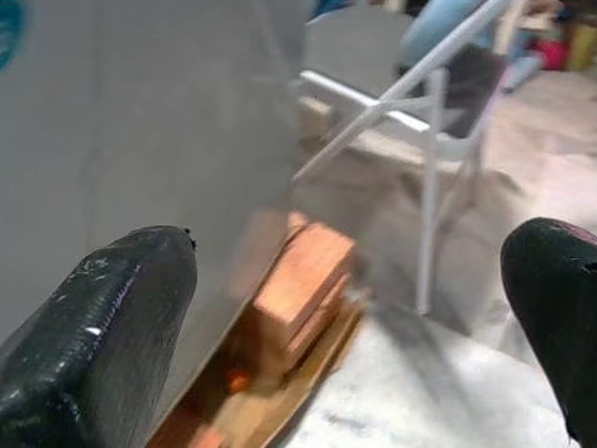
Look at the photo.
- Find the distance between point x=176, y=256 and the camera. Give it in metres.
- That's 0.091 metres.
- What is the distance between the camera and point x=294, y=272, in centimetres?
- It's 83.8 centimetres away.
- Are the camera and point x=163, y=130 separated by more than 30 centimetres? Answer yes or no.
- yes
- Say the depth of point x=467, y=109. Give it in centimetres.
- Point x=467, y=109 sits about 87.2 centimetres away.
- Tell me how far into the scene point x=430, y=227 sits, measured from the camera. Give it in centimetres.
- About 89.5 centimetres from the camera.
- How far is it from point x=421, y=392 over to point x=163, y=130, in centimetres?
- That's roughly 70.7 centimetres.
